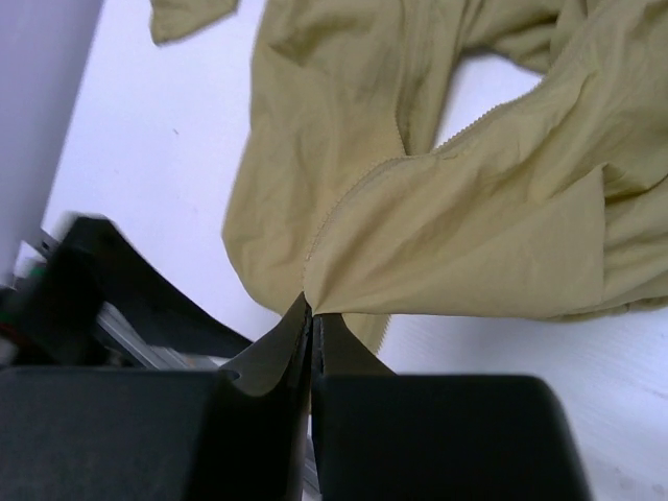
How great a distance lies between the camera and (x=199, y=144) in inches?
17.83

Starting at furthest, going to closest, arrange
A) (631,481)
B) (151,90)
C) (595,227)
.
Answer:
(151,90)
(631,481)
(595,227)

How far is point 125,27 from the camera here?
0.552 meters

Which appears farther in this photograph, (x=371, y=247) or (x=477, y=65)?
(x=477, y=65)

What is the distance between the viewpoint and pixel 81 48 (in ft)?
2.024

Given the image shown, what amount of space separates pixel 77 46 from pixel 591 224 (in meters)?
0.729

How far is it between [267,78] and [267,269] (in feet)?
0.574

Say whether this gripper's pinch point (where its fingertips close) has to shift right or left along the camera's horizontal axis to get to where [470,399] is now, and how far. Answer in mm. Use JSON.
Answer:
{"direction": "right", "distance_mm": 17}

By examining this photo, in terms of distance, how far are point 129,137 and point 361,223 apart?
1.590 feet

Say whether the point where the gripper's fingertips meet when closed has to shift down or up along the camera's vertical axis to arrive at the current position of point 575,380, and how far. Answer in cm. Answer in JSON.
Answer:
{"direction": "down", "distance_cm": 6.1}

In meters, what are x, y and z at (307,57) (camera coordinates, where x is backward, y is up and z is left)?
(-0.353, 0.173, 0.023)

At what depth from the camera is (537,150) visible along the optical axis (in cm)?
18.6

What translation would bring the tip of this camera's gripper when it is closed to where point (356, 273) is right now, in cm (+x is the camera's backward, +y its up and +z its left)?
(0.0, 1.0, -1.4)

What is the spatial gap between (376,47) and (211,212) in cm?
23.2

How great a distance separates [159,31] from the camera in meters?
0.501

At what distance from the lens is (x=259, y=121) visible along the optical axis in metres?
0.384

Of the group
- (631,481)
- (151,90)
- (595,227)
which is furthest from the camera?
(151,90)

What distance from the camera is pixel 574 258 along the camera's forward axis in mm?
185

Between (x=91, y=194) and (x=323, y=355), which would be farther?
(x=91, y=194)

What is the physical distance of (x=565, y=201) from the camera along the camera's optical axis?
184mm

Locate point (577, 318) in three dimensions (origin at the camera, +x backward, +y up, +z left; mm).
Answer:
(-255, -39, -153)

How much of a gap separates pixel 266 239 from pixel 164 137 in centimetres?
22.1

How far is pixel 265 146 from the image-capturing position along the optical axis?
0.377m

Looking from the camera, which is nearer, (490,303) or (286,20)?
(490,303)

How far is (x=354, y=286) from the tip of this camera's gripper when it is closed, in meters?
0.015

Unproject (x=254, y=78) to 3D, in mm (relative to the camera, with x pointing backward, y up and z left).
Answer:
(-383, 168, 76)

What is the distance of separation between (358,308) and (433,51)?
239 mm
